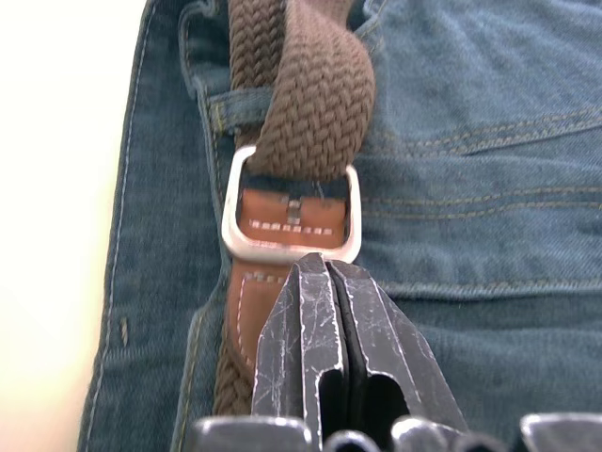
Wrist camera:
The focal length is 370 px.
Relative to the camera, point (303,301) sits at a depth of 7.0 cm.
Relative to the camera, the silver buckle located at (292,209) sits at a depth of 11.4 cm.
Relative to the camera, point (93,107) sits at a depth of 15.8 cm.
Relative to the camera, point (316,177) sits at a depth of 11.8 cm.
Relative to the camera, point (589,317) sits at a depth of 11.7 cm.
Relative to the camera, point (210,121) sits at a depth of 14.4 cm.
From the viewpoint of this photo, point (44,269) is 12.7 cm away.
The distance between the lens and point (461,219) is 13.3 cm.
